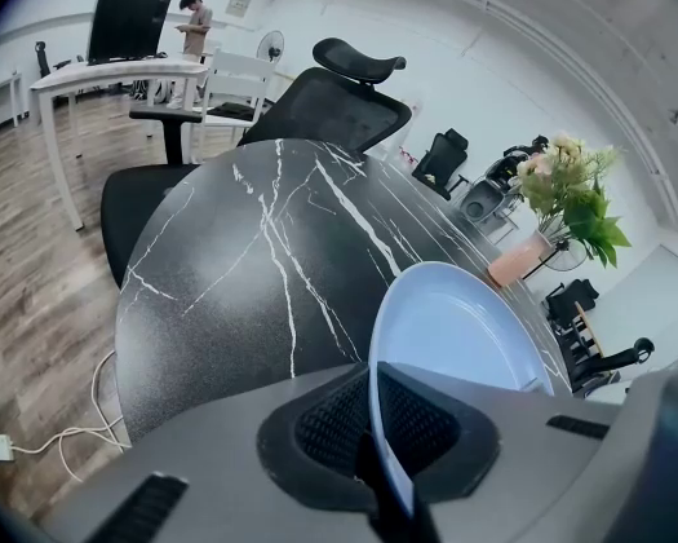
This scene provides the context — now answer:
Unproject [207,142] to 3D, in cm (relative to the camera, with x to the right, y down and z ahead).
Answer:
(-124.9, -115.6, 145.7)

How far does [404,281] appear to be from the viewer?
15.2cm

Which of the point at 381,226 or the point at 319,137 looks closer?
the point at 381,226

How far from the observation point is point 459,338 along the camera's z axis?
0.525 ft

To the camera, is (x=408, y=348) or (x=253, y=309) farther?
(x=408, y=348)

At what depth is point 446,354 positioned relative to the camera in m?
0.145

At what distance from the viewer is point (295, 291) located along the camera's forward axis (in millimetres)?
138

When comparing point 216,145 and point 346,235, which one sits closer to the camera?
point 346,235

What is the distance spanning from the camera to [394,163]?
238.3 centimetres

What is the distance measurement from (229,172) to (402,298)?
222 millimetres

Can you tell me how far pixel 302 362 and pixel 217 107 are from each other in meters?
1.663

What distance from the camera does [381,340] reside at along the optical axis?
13.3 centimetres

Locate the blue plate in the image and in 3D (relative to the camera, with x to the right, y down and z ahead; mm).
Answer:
[466, 334], at (127, 65, 167)

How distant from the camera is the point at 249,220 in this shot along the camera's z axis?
0.162 metres

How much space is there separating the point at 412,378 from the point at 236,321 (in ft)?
0.335

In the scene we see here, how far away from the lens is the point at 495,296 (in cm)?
18.8

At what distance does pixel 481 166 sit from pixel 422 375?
287.4 centimetres

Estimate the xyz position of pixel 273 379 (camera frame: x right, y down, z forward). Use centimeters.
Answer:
(-3.7, 5.8, 9.8)
